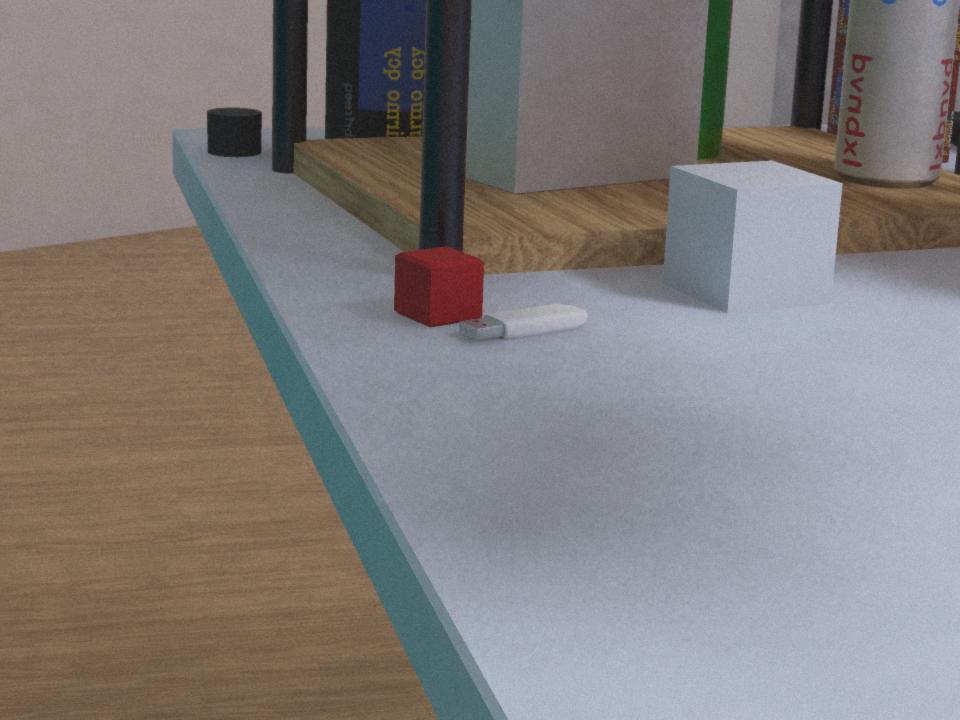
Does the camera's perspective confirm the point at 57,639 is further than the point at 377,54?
Yes

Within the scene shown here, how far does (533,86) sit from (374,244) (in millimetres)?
107

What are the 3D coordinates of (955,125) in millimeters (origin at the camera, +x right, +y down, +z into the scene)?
(295, -145, 1130)

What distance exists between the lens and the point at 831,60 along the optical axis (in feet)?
15.179

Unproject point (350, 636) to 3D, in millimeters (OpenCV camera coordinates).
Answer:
(-135, 289, 1904)

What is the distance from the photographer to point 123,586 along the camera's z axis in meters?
2.002

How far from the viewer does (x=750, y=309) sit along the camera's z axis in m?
0.733

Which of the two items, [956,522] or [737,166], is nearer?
[956,522]

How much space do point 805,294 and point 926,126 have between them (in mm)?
198

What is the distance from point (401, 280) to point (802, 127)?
1.473 feet

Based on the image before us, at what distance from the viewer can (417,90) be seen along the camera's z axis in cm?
100.1

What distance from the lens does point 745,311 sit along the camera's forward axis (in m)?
0.732

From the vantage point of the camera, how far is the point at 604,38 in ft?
2.825

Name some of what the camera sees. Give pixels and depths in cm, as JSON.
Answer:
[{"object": "cap", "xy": [234, 132], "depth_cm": 100.3}, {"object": "cube", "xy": [751, 235], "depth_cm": 72.3}]

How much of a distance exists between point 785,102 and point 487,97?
13.173ft

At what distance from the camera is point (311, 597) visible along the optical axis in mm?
1994

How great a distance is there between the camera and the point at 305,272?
2.513 ft

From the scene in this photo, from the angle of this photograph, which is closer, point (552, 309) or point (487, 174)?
point (552, 309)
